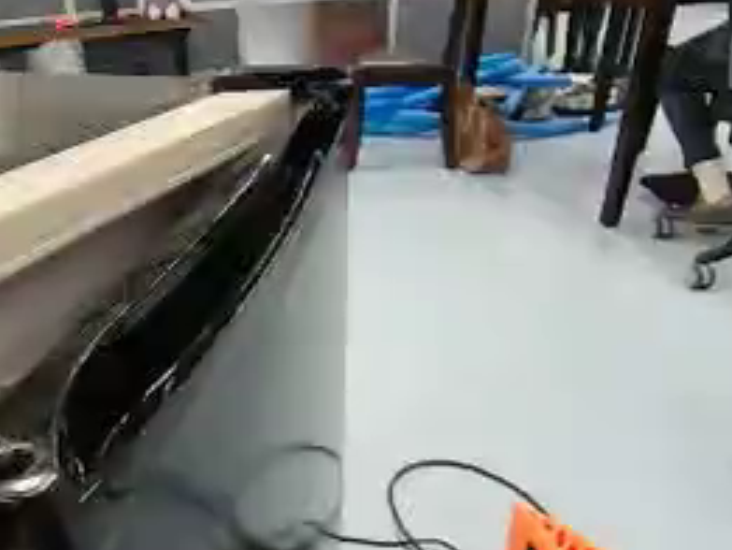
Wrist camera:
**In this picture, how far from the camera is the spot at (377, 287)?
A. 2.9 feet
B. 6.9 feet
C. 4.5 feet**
B. 6.9 feet

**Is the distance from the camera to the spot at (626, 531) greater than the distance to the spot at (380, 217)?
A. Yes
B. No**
B. No

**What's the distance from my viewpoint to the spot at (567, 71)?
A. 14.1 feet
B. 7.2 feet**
A. 14.1 feet

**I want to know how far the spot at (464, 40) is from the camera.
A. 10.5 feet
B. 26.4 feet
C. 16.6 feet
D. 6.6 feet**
A. 10.5 feet

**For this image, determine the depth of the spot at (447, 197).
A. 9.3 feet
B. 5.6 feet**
A. 9.3 feet

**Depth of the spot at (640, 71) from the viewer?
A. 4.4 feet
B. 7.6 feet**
B. 7.6 feet

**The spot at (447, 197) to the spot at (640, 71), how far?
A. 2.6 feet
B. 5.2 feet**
A. 2.6 feet

